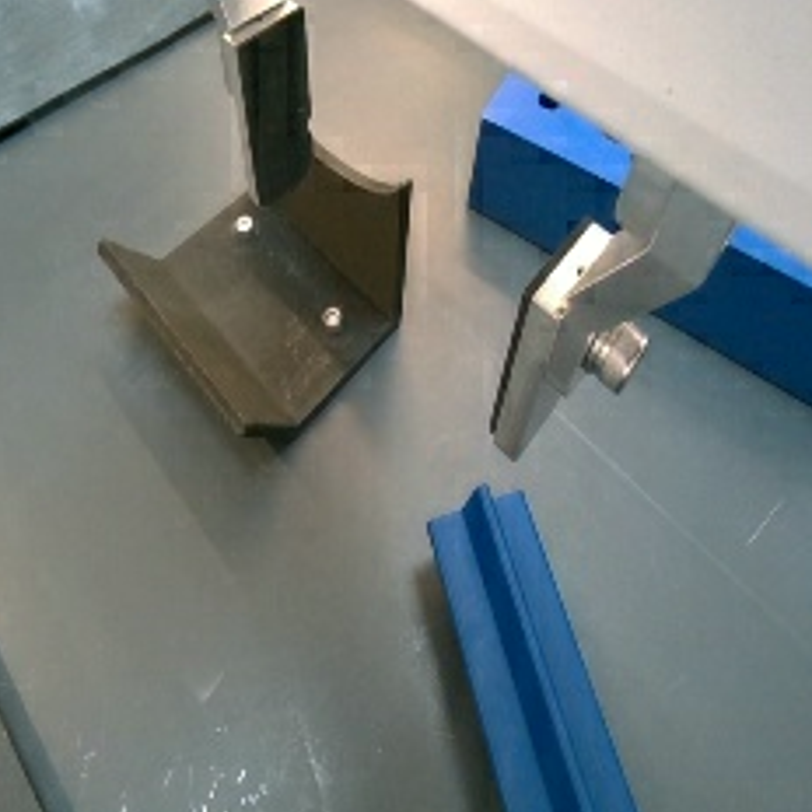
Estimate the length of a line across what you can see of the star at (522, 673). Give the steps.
Physical size ≈ 4.0 cm
Endpoints: (475, 689), (578, 655)
Size in the image = sqrt((578 - 475)^2 + (689 - 655)^2) = 108 px
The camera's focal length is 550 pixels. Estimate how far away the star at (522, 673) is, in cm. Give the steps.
Distance = focal length * physical size / size in the image = 550 * 4.0 / 108 = 20.4 cm
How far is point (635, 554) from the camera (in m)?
0.25
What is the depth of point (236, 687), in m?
0.22
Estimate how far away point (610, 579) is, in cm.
24.2
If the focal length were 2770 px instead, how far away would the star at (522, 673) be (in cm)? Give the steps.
Distance = focal length * physical size / size in the image = 2770 * 4.0 / 108 = 102.6 cm
